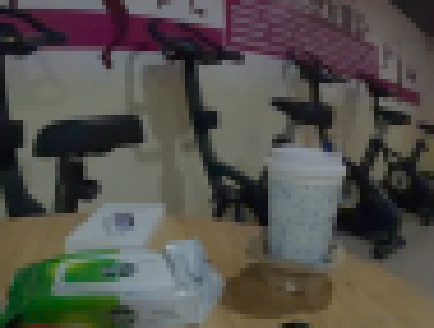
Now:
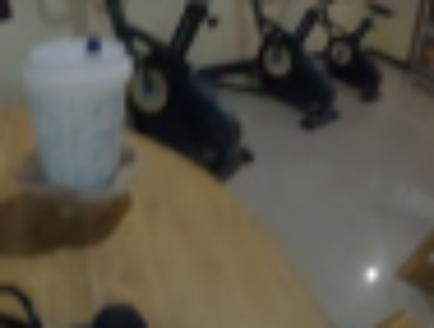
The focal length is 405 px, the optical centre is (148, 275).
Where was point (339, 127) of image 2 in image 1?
[406, 253]
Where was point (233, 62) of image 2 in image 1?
hidden
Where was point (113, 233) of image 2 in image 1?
[330, 302]
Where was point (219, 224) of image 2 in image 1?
[398, 296]
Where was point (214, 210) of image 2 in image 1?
[391, 287]
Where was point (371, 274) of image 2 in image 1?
out of view
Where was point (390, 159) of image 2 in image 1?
out of view
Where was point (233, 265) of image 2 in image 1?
[420, 319]
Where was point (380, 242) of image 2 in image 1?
out of view
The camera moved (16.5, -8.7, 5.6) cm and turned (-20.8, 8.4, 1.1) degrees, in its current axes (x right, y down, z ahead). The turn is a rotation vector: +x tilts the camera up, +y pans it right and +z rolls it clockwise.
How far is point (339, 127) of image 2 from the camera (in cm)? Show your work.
Same point in image 1: (406, 253)
Lens distortion: too large to triangulate
Estimated depth ~ 262.1 cm
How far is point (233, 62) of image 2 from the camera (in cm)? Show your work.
Same point in image 1: hidden, so can't triangulate
Estimated depth ~ 306.3 cm
